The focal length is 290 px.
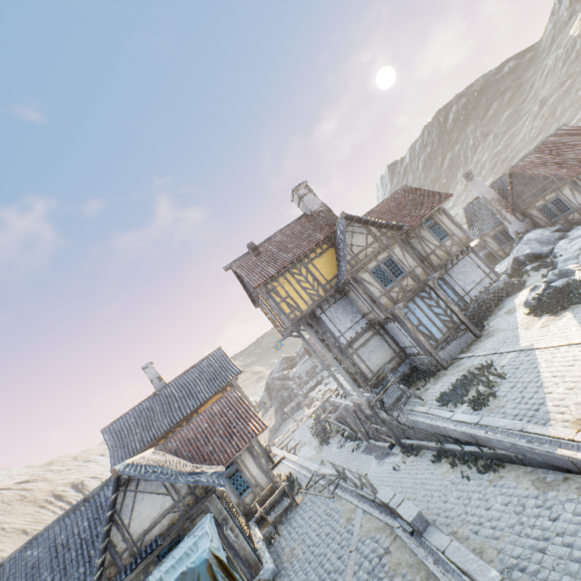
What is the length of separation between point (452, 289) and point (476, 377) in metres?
7.59

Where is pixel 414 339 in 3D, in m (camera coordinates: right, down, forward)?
(6.77, 2.65, 15.88)

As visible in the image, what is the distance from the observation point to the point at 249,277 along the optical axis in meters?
18.2

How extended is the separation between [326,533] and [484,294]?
15809 mm

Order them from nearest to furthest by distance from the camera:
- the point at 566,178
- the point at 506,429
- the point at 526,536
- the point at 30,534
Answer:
the point at 526,536 < the point at 506,429 < the point at 566,178 < the point at 30,534

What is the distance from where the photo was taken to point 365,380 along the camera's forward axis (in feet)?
57.6

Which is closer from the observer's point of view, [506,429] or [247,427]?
[506,429]

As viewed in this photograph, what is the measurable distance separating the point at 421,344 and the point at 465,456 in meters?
5.98

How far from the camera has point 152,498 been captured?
10641 mm

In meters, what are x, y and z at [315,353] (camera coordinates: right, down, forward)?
(1.73, 4.38, 20.17)

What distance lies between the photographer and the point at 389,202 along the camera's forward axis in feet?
68.5

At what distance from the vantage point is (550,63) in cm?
7456

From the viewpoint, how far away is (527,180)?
21000 millimetres

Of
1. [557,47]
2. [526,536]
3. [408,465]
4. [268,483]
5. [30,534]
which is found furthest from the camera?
[557,47]

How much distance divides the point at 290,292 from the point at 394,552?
1236cm

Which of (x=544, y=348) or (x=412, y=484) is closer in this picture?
(x=544, y=348)

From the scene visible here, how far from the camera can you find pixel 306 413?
2862 cm

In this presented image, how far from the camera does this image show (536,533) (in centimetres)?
623

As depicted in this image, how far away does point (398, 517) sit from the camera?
27.8 ft

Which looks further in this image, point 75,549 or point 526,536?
point 75,549

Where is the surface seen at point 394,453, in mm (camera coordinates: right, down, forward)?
(6077, 9527, 16984)

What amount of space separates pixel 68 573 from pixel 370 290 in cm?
1678

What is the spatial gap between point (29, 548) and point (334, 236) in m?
20.0
